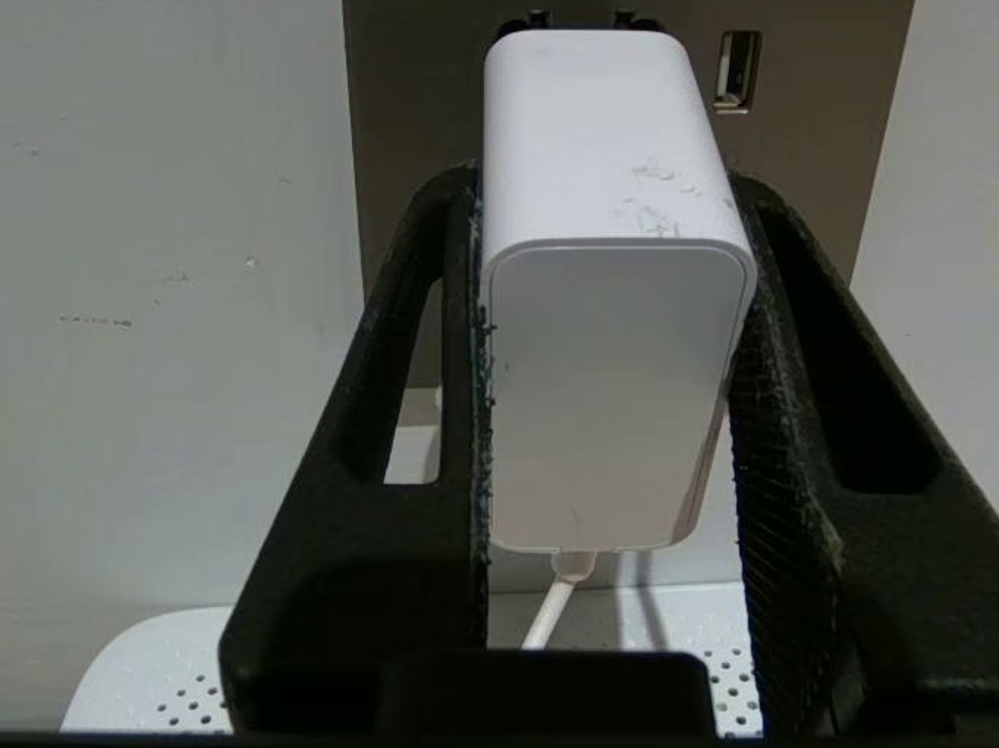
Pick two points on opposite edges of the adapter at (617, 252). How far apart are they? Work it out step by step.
Physical size ≈ 7.8 cm
Edges: (614, 28), (622, 552)
Size in pixels = √((622 − 614)² + (552 − 28)²) = 524 px
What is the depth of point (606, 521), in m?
0.137
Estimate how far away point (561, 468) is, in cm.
12.9
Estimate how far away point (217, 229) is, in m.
0.170
